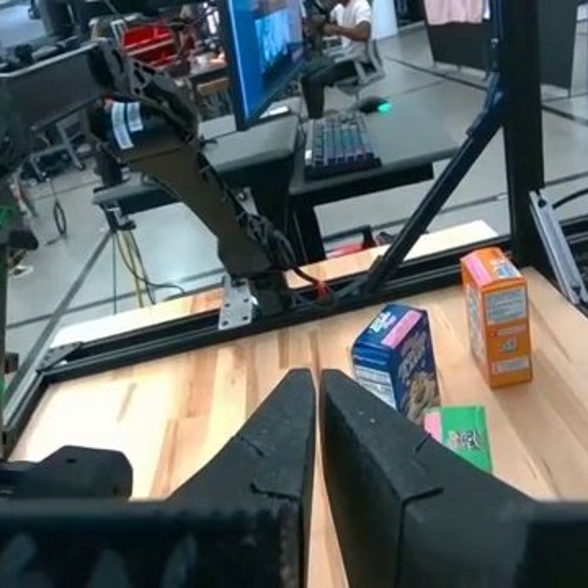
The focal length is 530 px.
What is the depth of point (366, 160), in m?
1.072
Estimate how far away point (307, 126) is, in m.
1.383
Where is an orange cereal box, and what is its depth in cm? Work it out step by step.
Pixel: (494, 280)
Opposite edges: (490, 248), (505, 384)
Apparent size = sqrt((505 - 490)**2 + (384 - 248)**2) = 137 px
Actual size ~ 14.0 cm
Depth = focal length * actual size / apparent size = 530 * 14.0 / 137 = 54.2 cm
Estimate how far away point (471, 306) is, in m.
0.544
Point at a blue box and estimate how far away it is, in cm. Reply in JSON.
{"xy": [391, 351], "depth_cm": 45.1}
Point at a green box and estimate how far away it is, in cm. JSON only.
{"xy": [453, 423], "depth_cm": 35.8}
